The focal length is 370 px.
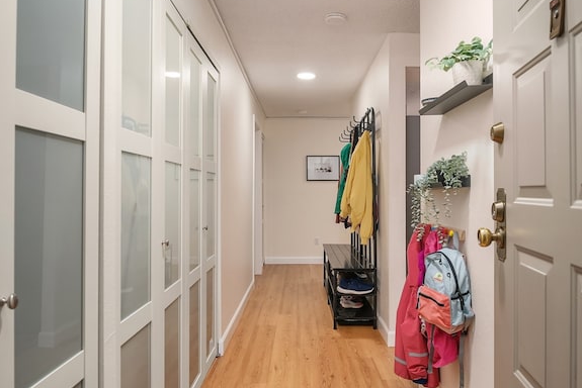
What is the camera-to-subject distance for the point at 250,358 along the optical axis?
2704mm

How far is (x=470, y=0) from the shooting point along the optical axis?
1540mm

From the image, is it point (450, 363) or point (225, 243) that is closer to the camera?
point (450, 363)

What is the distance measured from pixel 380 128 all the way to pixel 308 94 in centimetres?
178

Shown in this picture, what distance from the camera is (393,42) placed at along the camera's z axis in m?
3.00

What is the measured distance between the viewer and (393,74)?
300 centimetres

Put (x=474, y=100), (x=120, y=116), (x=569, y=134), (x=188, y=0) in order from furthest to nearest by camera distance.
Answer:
(x=188, y=0) → (x=474, y=100) → (x=120, y=116) → (x=569, y=134)

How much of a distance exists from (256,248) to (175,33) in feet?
13.1

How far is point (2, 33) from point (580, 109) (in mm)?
1076

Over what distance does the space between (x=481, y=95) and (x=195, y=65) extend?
1.54m

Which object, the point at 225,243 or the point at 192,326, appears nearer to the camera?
the point at 192,326

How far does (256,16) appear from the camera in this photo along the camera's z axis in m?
2.74

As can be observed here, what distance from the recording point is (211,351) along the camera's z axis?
252cm

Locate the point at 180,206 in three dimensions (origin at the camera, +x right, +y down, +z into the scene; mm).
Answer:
(-556, 64, 1896)

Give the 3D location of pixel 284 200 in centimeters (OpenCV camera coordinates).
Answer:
(-10, 11, 633)

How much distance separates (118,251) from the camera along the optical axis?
1.23 m

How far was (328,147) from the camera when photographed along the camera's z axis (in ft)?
20.8

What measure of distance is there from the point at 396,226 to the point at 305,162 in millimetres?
3491

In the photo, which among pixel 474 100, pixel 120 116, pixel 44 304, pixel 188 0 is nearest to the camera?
pixel 44 304

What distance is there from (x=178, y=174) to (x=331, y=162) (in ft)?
15.3

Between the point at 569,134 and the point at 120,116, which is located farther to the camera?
the point at 120,116

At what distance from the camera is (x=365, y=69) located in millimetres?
3846

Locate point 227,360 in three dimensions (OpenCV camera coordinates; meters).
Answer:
(-0.46, 1.19, 2.67)
